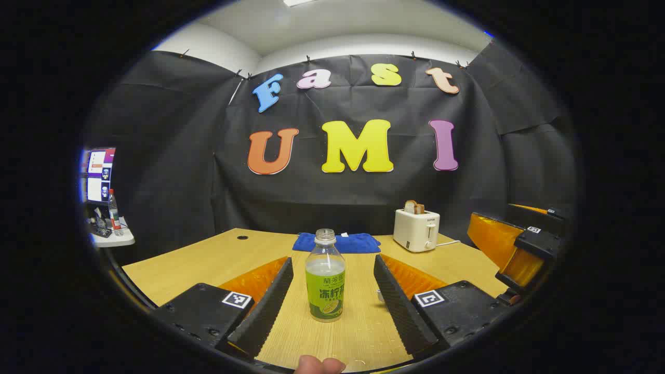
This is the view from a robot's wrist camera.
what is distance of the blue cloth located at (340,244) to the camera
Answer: 57.8 centimeters
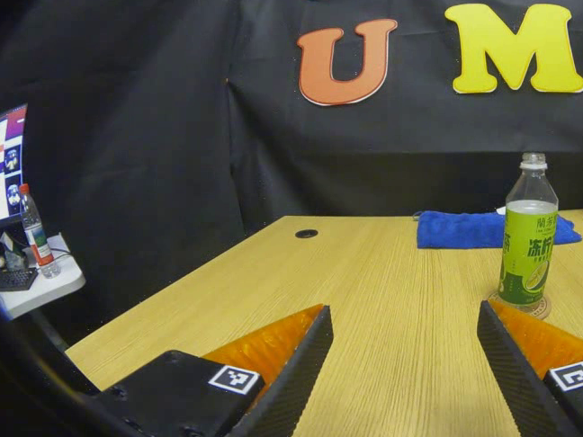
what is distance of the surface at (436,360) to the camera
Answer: 21.6 centimeters
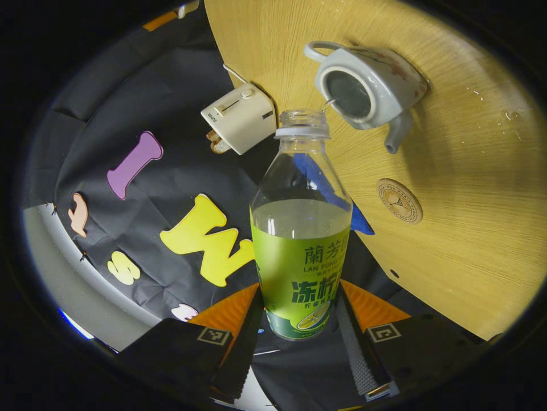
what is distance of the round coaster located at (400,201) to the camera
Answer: 26.0 centimeters
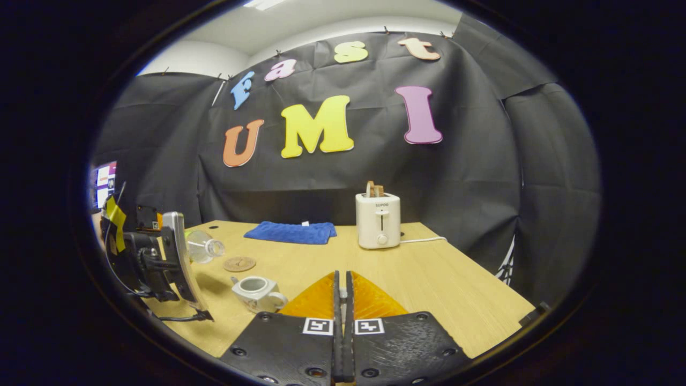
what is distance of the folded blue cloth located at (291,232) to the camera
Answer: 61.4 centimeters
